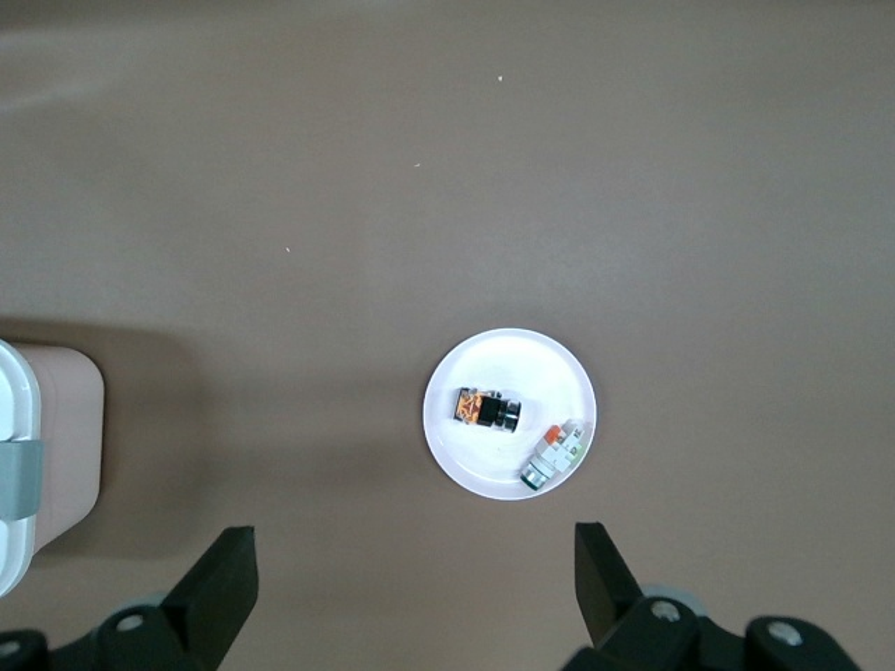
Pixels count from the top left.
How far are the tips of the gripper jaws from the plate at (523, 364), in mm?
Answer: 432 millimetres
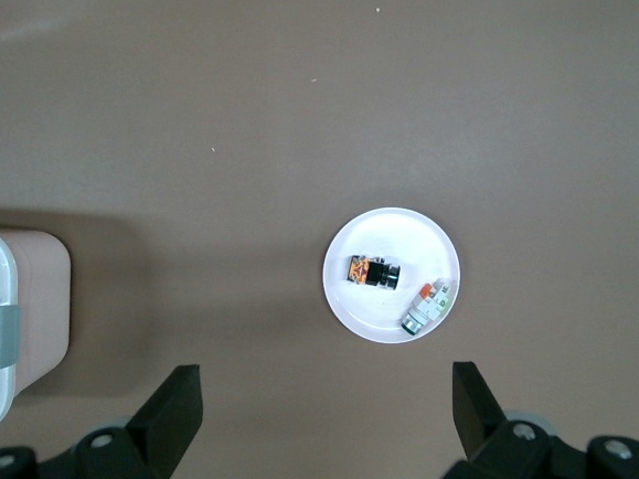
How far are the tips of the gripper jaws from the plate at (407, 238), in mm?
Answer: 429 millimetres
